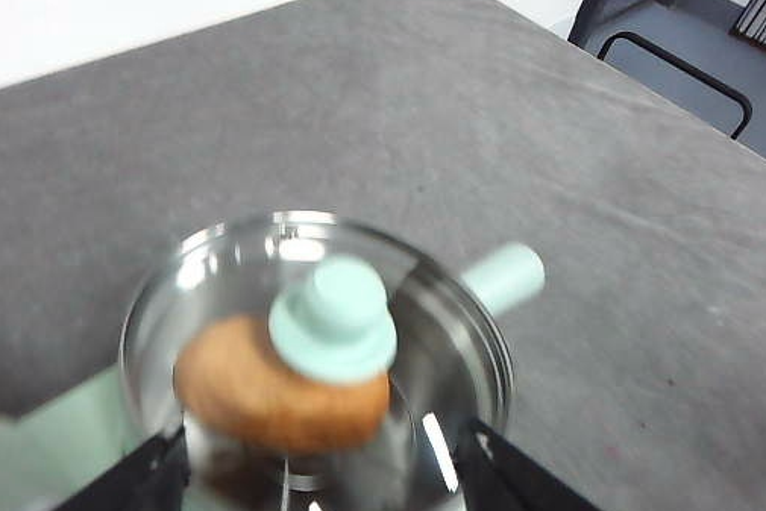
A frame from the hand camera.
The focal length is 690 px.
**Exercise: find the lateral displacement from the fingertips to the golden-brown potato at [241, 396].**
3.3 cm left

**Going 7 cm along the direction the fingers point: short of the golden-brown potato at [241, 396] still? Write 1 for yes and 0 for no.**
1

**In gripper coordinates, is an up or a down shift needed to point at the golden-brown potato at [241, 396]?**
down

